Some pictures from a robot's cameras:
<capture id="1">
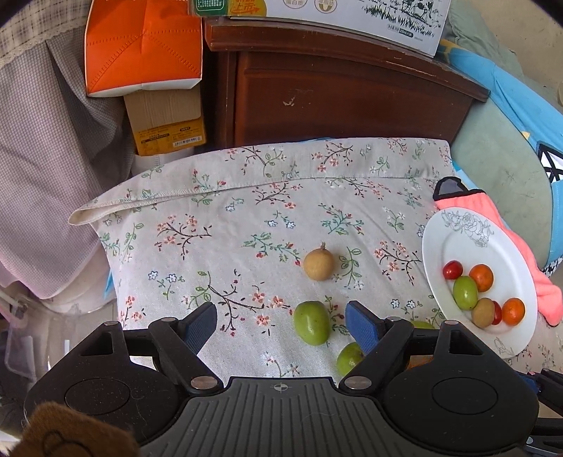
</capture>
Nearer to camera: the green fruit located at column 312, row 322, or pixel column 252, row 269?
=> The green fruit located at column 312, row 322 is in front.
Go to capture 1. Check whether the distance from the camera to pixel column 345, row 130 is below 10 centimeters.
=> nope
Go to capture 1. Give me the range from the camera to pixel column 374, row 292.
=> The camera is 22.8 centimeters from pixel column 374, row 292.
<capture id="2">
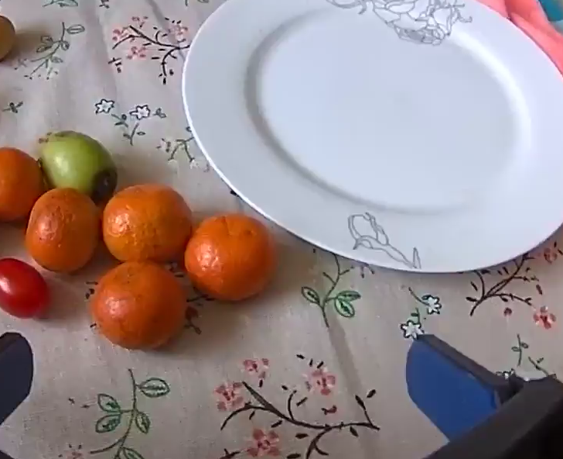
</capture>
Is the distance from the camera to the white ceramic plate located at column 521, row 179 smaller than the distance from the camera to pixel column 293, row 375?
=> nope
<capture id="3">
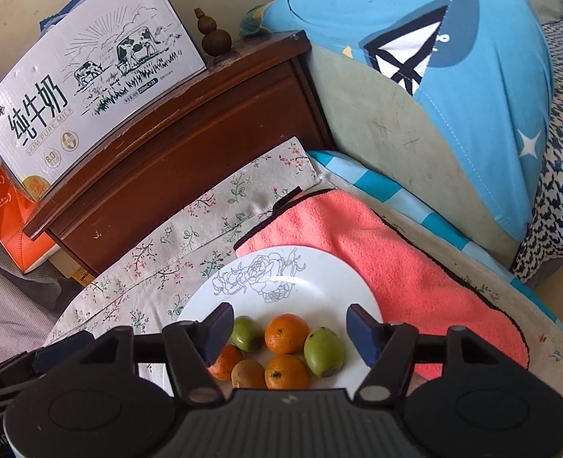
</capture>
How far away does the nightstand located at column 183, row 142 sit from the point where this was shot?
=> Its depth is about 35.6 centimeters.
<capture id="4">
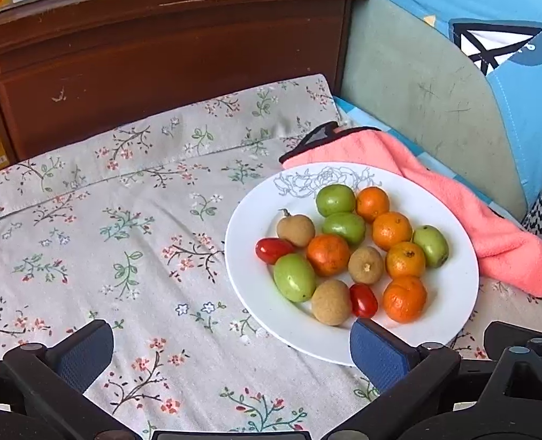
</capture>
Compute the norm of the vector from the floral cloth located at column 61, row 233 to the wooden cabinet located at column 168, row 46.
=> About 21.9 centimeters.
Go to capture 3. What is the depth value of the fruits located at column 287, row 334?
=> 19.7 centimeters or so.
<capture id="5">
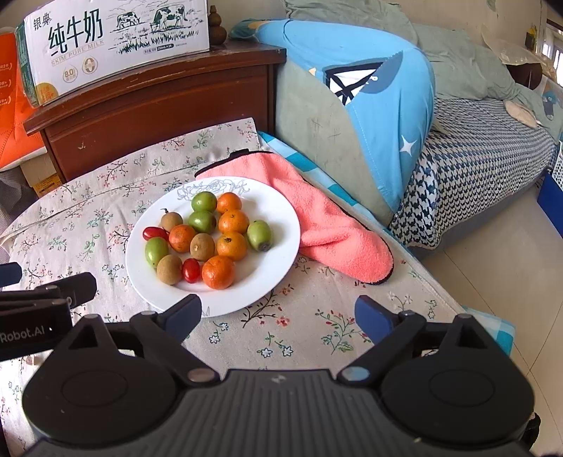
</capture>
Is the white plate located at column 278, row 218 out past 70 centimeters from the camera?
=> nope
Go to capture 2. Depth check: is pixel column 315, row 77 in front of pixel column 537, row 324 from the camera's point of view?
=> nope
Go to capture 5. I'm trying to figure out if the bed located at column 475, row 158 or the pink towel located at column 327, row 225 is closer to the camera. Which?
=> Closer: the pink towel
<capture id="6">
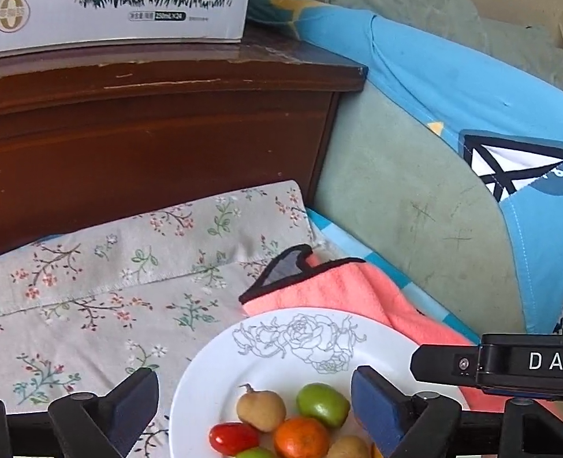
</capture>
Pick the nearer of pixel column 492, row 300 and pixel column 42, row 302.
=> Pixel column 42, row 302, by the look of it.
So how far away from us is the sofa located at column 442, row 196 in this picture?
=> 40.3 centimeters from the camera.
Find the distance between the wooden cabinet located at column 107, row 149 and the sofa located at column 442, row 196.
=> Just about 31.0 centimeters.
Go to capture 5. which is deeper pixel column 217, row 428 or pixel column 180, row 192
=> Pixel column 180, row 192 is farther.
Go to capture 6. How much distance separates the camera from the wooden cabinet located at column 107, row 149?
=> 33.2 centimeters or so.
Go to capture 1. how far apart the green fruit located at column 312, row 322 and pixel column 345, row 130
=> Estimated: 27.7 centimeters.
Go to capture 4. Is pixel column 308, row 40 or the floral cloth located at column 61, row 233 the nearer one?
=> The floral cloth located at column 61, row 233 is nearer the lens.
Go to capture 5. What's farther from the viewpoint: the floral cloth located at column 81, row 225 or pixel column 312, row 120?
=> Pixel column 312, row 120 is more distant.
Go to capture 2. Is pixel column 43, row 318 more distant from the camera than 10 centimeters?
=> yep
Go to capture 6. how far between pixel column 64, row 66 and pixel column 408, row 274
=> Roughly 38.4 centimeters.
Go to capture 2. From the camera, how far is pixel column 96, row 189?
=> I'd say 21.5 centimeters.
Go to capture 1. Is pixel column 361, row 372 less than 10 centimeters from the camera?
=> yep
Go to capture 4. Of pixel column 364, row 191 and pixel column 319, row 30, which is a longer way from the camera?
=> Pixel column 319, row 30.
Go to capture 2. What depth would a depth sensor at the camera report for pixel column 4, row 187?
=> 20.2 centimeters, roughly.
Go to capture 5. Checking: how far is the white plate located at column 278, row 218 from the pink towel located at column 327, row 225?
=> approx 5.7 centimeters
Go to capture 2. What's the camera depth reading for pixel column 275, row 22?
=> Maybe 29.5 centimeters.
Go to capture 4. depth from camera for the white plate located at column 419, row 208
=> Its depth is about 34.1 centimeters.
